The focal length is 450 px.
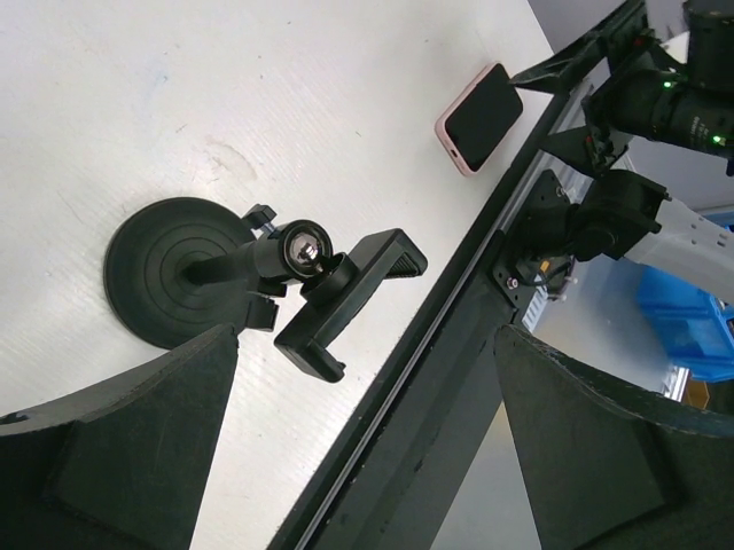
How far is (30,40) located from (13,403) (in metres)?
0.222

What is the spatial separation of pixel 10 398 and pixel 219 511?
6.29 inches

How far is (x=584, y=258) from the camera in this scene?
492 millimetres

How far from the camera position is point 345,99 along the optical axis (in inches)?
16.40

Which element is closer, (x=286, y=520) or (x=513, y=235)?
(x=286, y=520)

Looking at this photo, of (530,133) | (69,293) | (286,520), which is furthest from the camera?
(530,133)

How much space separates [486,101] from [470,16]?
0.102 m

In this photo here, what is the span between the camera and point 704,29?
312 millimetres

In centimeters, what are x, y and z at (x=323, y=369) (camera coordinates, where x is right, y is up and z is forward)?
(-1.9, -3.6, 18.3)

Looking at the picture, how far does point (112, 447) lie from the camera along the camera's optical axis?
0.078 m

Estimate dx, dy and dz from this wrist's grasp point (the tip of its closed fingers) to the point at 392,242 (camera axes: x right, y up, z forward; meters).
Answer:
(0.012, 0.035, 0.047)

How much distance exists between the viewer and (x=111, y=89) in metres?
0.301

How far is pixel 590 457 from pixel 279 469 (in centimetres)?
32.5

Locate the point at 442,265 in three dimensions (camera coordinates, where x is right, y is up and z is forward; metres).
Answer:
(0.077, 0.018, 0.483)

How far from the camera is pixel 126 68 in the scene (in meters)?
0.307

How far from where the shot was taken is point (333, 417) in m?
0.397

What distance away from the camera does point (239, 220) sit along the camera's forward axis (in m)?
0.346

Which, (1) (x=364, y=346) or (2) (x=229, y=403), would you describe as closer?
(2) (x=229, y=403)

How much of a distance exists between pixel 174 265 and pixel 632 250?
1.427ft

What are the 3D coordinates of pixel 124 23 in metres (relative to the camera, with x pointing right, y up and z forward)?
(-0.170, 0.179, 0.307)

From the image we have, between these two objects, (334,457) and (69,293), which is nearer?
(69,293)

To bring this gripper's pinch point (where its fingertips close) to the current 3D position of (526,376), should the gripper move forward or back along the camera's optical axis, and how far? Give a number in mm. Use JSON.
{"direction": "back", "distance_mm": 31}

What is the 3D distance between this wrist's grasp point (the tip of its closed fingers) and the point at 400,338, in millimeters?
302

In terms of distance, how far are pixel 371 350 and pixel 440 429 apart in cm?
12.3

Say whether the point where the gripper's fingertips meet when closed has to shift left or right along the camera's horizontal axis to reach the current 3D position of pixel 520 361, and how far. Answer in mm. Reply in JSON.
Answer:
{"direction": "right", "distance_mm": 43}

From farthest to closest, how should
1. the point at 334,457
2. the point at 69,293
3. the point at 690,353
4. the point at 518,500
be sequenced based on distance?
1. the point at 690,353
2. the point at 518,500
3. the point at 334,457
4. the point at 69,293

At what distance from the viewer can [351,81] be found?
422 millimetres
